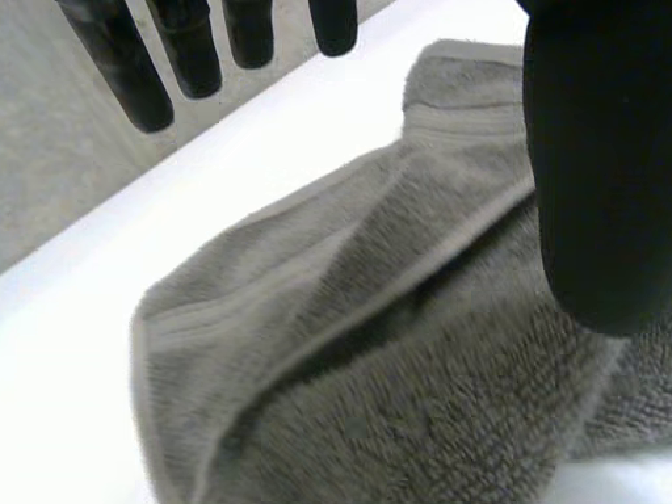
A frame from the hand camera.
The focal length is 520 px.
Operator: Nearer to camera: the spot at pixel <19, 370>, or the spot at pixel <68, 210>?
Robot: the spot at pixel <19, 370>
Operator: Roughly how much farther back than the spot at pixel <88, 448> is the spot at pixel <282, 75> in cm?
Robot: approximately 40.3 cm
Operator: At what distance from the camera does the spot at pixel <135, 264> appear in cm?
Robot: approximately 49.2 cm
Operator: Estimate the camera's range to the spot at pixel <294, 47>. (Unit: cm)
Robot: approximately 76.1 cm
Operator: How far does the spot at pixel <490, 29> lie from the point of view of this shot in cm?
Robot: approximately 59.0 cm
